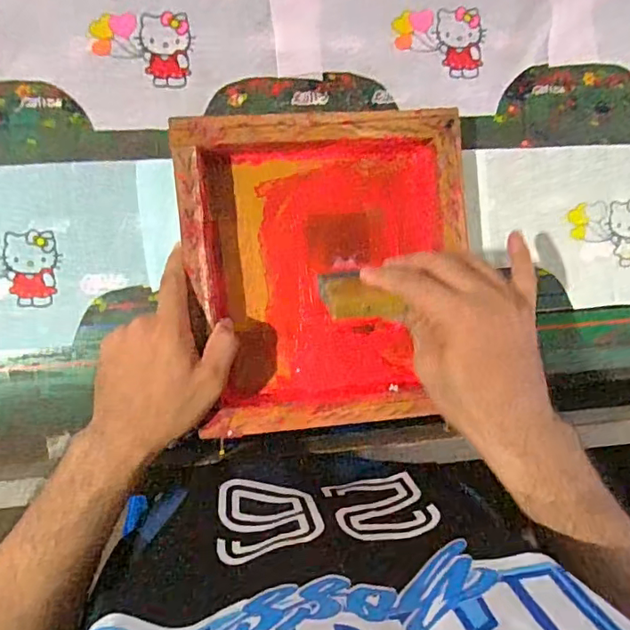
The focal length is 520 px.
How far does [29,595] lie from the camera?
0.32 metres

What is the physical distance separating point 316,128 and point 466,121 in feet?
0.51

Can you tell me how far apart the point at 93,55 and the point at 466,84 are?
34.0 cm

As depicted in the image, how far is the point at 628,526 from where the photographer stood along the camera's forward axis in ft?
1.07

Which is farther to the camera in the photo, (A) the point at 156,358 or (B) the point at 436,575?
(A) the point at 156,358

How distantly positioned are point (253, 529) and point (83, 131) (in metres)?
0.36

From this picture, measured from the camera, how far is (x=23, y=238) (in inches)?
17.74

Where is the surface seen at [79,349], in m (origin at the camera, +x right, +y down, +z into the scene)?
(-0.205, 0.030, 0.456)

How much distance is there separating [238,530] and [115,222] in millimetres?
281

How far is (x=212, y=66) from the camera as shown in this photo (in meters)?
0.47

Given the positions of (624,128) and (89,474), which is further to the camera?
(624,128)

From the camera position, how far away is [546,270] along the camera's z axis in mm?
511

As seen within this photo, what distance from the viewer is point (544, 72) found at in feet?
1.67

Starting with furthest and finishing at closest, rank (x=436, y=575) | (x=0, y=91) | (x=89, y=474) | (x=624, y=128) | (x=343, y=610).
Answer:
(x=624, y=128), (x=0, y=91), (x=89, y=474), (x=436, y=575), (x=343, y=610)

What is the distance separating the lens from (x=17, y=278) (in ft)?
1.47

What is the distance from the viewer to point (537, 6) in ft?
1.66

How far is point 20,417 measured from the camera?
458mm

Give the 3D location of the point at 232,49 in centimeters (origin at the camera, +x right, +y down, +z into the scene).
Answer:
(-7.5, -24.1, 47.5)

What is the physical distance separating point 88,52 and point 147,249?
178 mm

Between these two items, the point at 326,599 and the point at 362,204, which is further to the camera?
the point at 362,204

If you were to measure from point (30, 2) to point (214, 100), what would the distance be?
6.79 inches

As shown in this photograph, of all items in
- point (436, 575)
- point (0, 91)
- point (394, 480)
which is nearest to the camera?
point (436, 575)

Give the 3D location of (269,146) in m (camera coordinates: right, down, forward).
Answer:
(-0.041, -0.150, 0.468)
